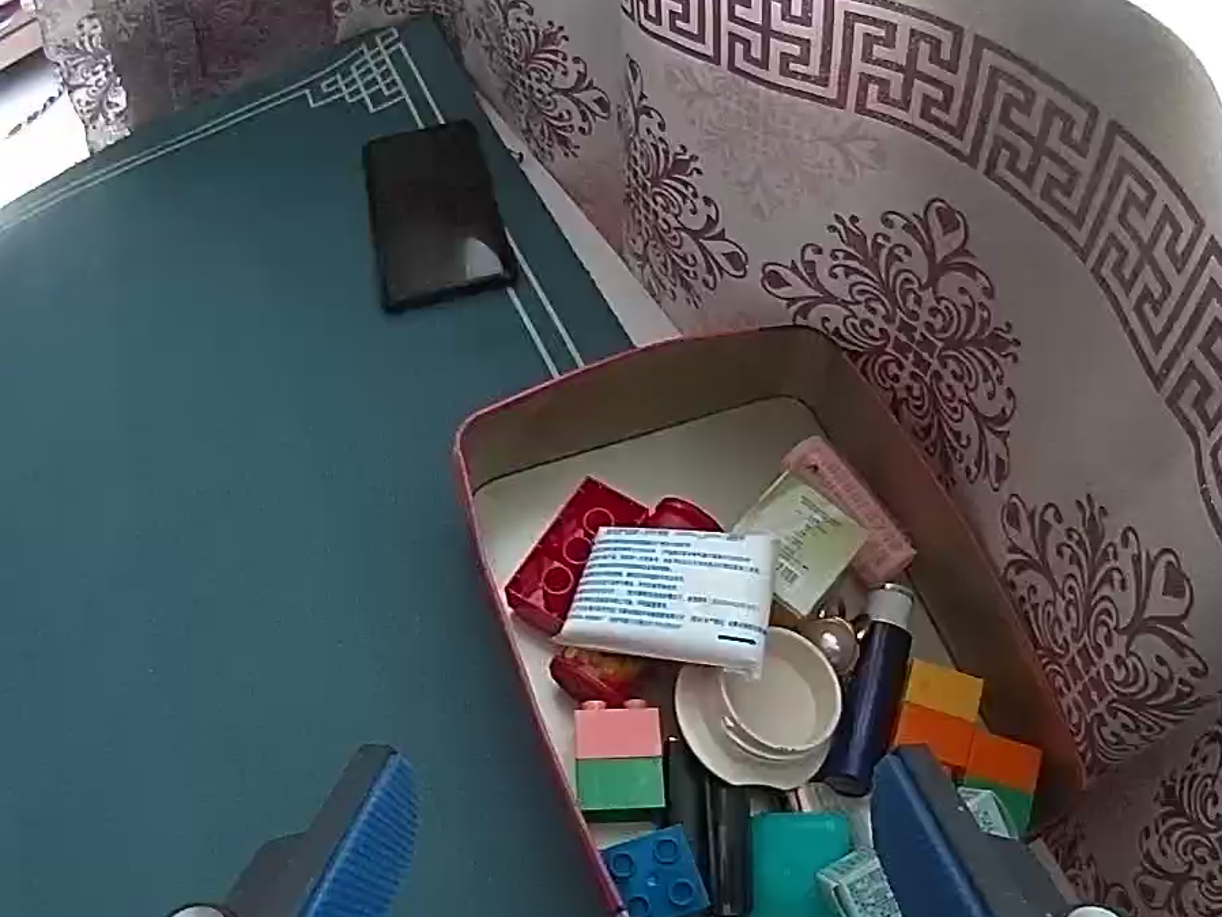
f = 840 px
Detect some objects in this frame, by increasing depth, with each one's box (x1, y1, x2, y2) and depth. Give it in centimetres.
- white tissue packet: [558, 527, 776, 678], 29.2 cm
- orange toy block: [965, 729, 1042, 795], 29.5 cm
- pink toy block: [574, 699, 664, 761], 29.7 cm
- white cup: [717, 627, 842, 762], 29.8 cm
- orange toy block: [891, 702, 978, 777], 29.9 cm
- dark blue bottle: [819, 585, 913, 795], 30.6 cm
- orange toy block: [902, 660, 985, 724], 30.8 cm
- red toy block: [503, 478, 649, 634], 33.9 cm
- black smartphone: [363, 121, 517, 312], 45.2 cm

